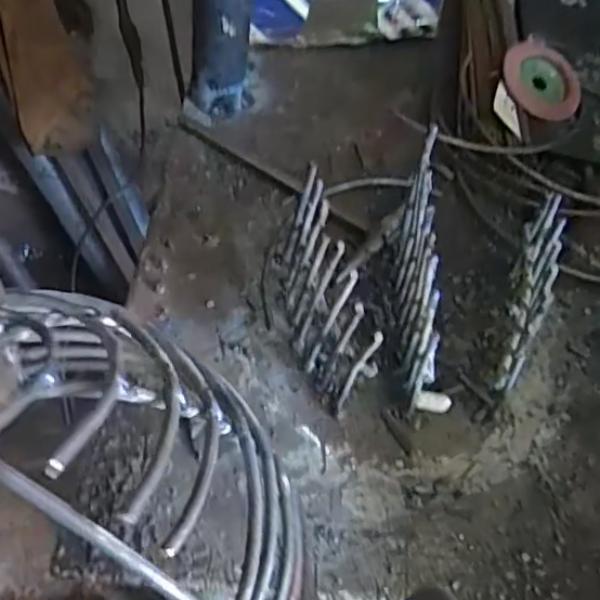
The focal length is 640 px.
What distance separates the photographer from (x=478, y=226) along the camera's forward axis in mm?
544

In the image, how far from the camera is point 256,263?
485mm

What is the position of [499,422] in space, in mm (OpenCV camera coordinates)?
(135, 83, 431)

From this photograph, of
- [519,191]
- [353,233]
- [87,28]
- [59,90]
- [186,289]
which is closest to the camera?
[186,289]

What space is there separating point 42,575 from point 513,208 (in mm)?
1062

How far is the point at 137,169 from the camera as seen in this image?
138.3 centimetres

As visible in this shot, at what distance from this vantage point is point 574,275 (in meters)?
0.518

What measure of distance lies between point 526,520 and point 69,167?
107.4 centimetres

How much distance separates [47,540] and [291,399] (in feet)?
3.258

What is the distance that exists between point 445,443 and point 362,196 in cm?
23.9

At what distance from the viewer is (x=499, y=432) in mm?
427

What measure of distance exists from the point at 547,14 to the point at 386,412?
0.549 metres

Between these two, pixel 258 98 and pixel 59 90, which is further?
pixel 59 90

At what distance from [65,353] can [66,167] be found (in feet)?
3.479

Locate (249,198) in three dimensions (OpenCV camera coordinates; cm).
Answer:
(-4.3, -8.6, 54.1)

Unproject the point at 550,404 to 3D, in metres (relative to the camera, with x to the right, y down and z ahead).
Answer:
(0.175, 0.073, 0.446)

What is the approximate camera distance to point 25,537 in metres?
1.211

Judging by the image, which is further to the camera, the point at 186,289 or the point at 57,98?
the point at 57,98

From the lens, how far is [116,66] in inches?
48.74

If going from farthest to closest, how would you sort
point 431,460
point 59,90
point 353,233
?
point 59,90
point 353,233
point 431,460

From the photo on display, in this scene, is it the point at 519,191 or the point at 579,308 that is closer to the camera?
the point at 579,308

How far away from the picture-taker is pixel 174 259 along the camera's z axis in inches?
18.86

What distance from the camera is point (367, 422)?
42.0 cm
